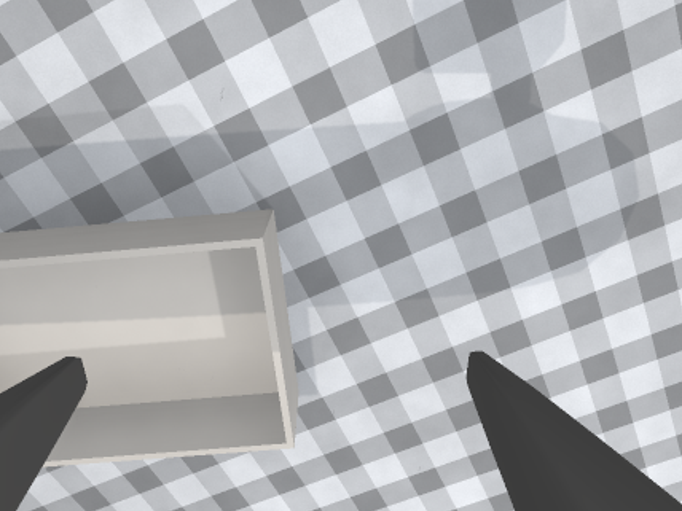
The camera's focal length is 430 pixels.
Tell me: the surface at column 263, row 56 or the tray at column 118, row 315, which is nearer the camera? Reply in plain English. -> Between the surface at column 263, row 56 and the tray at column 118, row 315, the one closer to the camera is the surface at column 263, row 56.
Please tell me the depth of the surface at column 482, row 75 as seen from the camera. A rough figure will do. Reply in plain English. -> From the lens, the surface at column 482, row 75 is about 19cm away.
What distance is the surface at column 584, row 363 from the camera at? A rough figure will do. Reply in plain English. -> By my estimate, the surface at column 584, row 363 is 25cm from the camera.
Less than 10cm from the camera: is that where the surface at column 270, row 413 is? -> No
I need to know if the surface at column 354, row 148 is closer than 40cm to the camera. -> Yes
